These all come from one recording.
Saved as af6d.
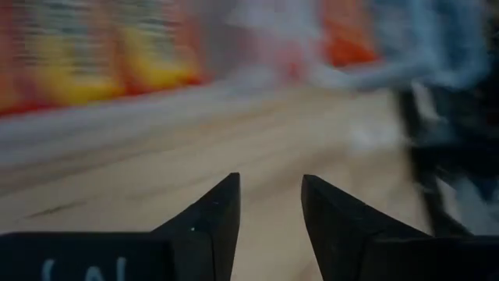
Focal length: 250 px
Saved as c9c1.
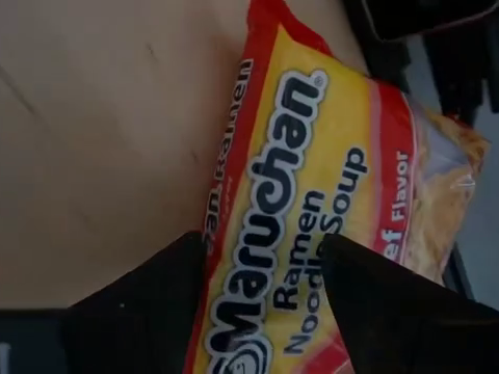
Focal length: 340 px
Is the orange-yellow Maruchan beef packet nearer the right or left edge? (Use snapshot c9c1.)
right
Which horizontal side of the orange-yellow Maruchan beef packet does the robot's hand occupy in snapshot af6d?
right
